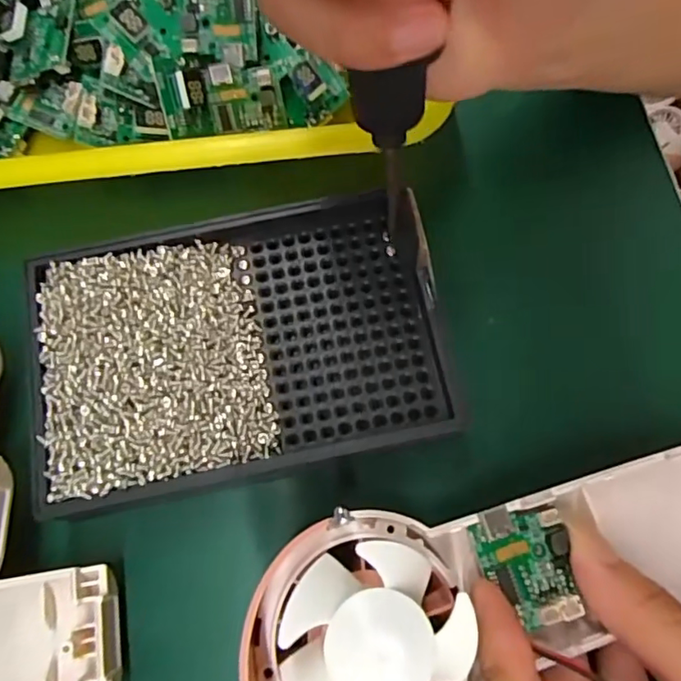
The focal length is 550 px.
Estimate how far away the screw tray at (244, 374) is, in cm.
18.6
